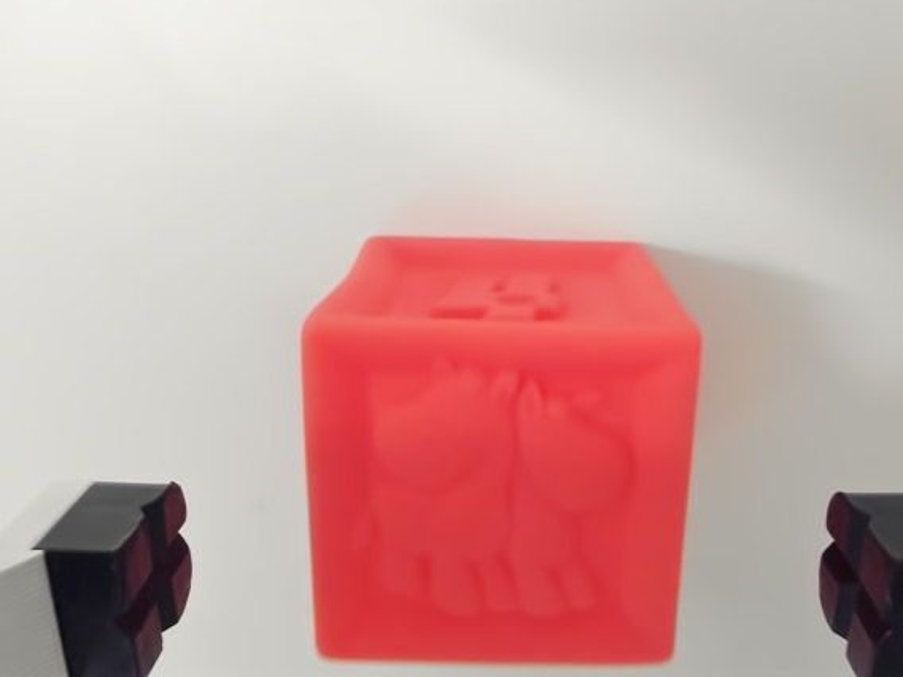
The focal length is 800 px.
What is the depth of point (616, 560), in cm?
11.6
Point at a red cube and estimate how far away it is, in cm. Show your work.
Position in the image: (499, 386)
Endpoints: (307, 447), (690, 454)
Size in the image = √((690 − 307)² + (454 − 447)²) = 383 px
Actual size ≈ 5.3 cm
Distance = focal length × actual size / size in the image = 800 × 5.3 / 383 = 11.1 cm
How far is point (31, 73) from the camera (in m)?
0.144
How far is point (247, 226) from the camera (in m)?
0.153
